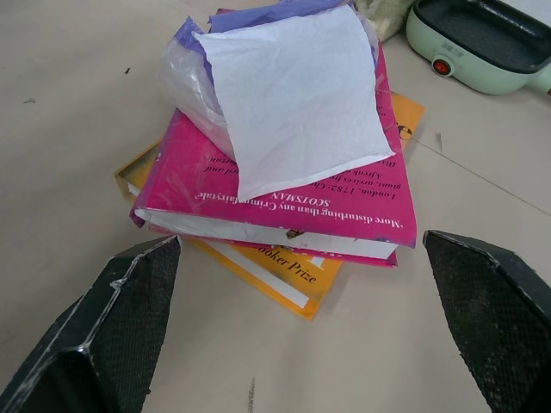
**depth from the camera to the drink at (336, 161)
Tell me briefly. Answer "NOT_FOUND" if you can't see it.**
NOT_FOUND

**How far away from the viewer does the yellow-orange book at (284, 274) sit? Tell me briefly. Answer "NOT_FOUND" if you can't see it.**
Roughly 22.1 cm from the viewpoint.

